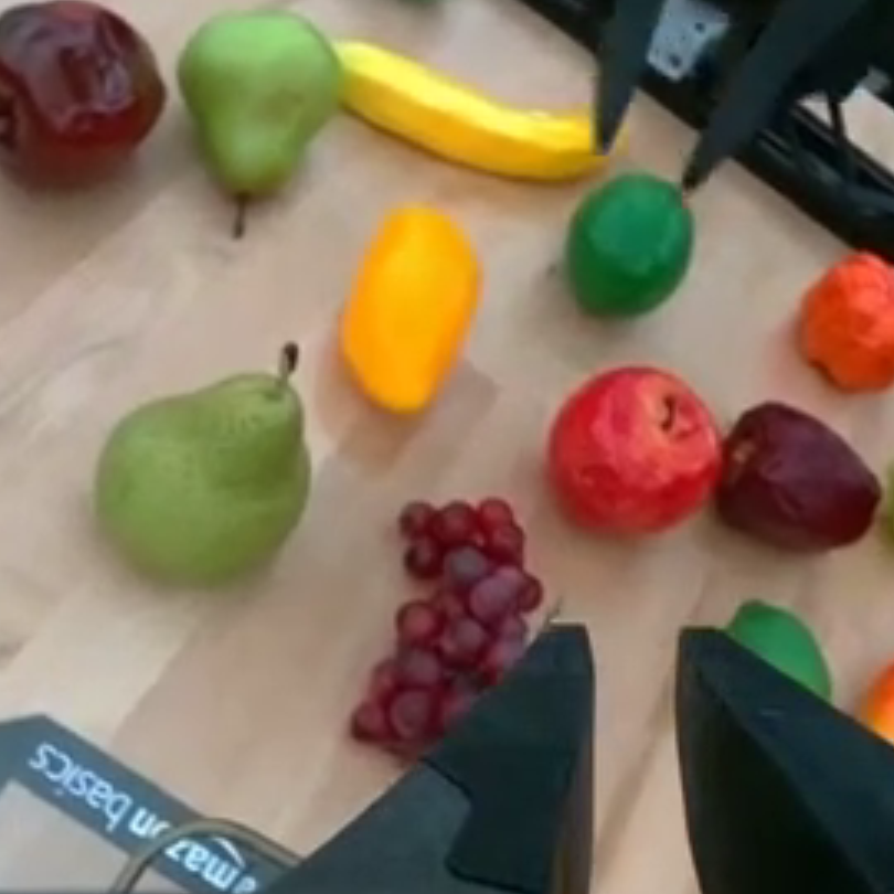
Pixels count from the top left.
What gripper opening do I need for the green pear at x=203, y=468?
[a] 3.1 inches
[b] 5.5 inches
[c] 1.8 inches
Answer: [a]
Looking at this photo, what's the depth of the green pear at x=203, y=468?
[a] 15.0 inches
[b] 31.2 inches
[c] 21.6 inches
Answer: [a]
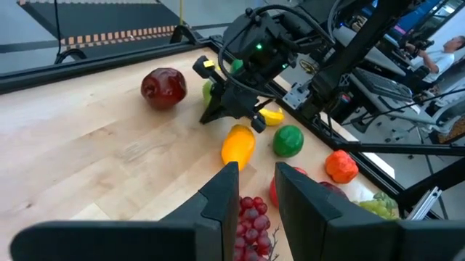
What gripper opening do I need for the apple at x=163, y=90?
[a] 3.2 inches
[b] 6.2 inches
Answer: [a]
Looking at this photo, what's the depth of the apple at x=163, y=90?
[a] 16.1 inches
[b] 25.8 inches
[c] 10.1 inches
Answer: [a]
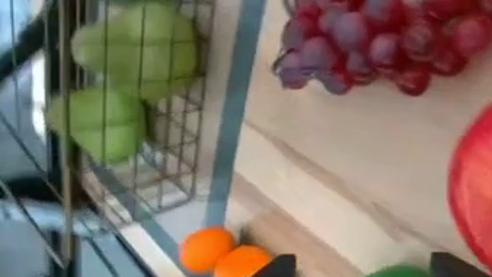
Looking at this photo, what's the depth of the green pear at x=137, y=47?
[a] 138.7 inches
[b] 64.1 inches
[c] 29.6 inches
[d] 13.7 inches
Answer: [d]
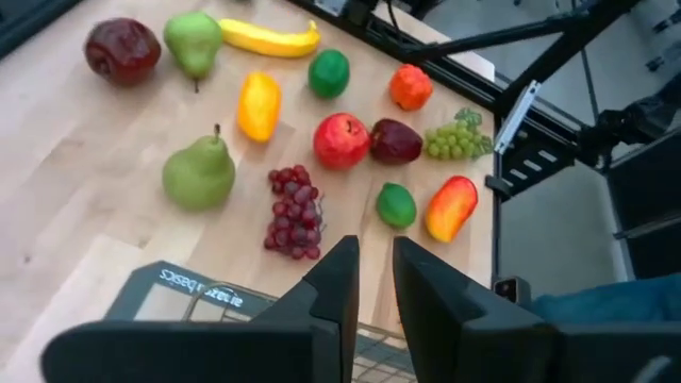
Looking at this photo, what's the depth of the green pear at x=199, y=166?
[a] 29.0 inches
[b] 14.4 inches
Answer: [b]
